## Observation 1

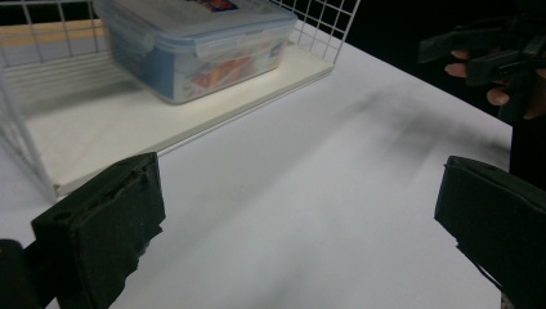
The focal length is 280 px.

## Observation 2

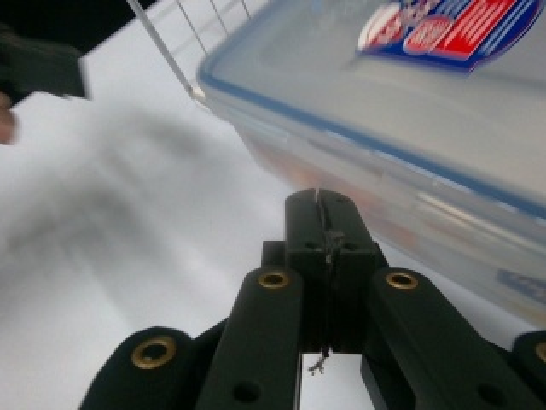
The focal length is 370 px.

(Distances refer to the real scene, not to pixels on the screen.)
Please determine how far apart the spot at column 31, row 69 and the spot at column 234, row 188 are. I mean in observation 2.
120 millimetres.
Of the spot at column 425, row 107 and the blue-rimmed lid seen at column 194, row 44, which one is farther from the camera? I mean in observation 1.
The spot at column 425, row 107.
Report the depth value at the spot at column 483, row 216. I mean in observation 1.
72 millimetres.
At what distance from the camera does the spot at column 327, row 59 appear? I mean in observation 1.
488 millimetres.
